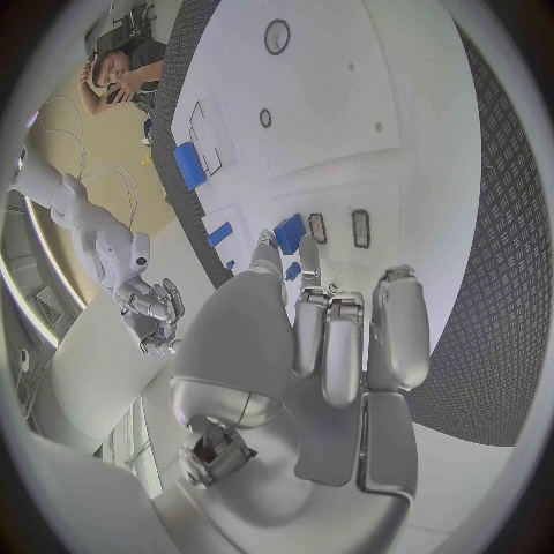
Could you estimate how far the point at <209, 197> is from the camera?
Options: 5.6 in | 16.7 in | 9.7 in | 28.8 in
9.7 in
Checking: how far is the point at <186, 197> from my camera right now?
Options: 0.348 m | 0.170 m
0.348 m
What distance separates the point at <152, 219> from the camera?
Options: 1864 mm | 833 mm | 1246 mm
1246 mm
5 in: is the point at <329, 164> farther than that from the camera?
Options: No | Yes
No
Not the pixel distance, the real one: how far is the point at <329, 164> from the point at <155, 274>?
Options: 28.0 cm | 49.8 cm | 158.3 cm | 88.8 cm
158.3 cm
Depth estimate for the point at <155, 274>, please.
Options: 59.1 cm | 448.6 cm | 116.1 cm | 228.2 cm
116.1 cm
